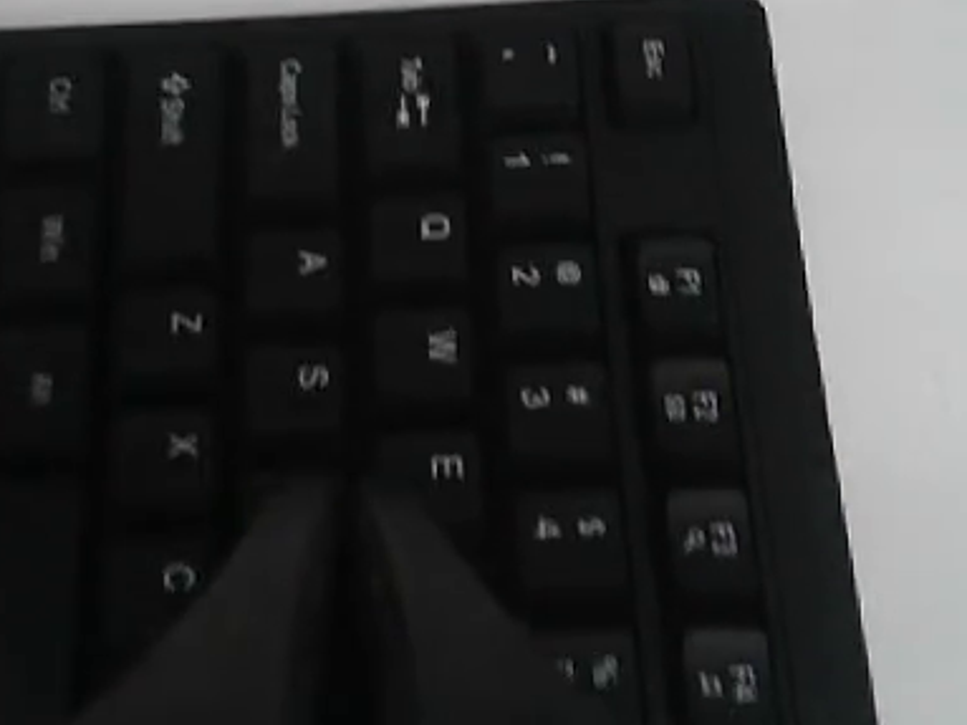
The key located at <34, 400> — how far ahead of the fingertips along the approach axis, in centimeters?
6.4

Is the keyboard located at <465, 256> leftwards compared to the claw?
No

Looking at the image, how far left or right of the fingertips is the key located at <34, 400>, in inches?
left 1.7

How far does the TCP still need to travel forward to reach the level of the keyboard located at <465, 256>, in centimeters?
7.4

